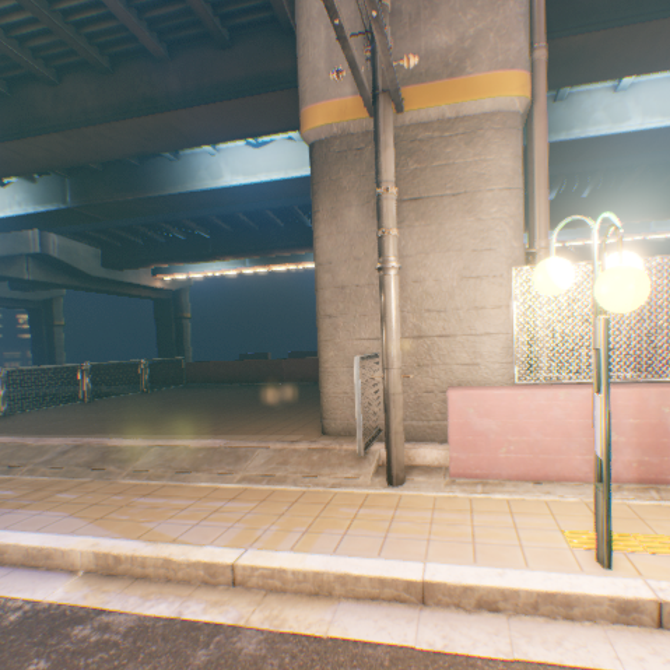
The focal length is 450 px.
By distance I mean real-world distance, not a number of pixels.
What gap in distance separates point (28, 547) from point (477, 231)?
6.11 meters

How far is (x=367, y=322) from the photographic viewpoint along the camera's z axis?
6639 millimetres

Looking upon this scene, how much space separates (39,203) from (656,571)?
24.1 meters

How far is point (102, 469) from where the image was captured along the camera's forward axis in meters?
5.86

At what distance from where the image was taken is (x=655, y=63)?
10746mm

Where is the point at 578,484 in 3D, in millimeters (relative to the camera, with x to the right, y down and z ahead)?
(2484, 1533, 4382)

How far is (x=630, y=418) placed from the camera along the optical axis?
437 centimetres

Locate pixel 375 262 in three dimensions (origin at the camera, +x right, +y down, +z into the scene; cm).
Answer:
(61, -104, 662)

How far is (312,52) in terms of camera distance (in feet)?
22.6

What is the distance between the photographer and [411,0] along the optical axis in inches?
255

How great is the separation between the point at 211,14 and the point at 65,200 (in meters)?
12.5

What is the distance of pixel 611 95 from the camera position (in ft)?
47.1

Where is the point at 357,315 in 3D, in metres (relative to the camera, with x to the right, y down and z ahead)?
(0.34, -0.27, 6.68)

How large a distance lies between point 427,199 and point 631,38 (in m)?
7.50

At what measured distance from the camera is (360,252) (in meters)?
6.68

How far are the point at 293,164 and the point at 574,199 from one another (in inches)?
651

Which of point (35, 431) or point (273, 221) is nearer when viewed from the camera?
point (35, 431)

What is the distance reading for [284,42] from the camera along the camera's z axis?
11508mm

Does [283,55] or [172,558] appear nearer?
[172,558]

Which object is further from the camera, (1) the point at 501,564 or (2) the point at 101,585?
(2) the point at 101,585

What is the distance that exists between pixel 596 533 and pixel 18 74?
16967 mm

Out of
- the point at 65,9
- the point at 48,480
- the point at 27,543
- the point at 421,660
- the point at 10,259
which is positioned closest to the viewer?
the point at 421,660

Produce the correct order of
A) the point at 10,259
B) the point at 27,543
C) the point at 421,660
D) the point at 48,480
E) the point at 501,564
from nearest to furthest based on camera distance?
1. the point at 421,660
2. the point at 501,564
3. the point at 27,543
4. the point at 48,480
5. the point at 10,259
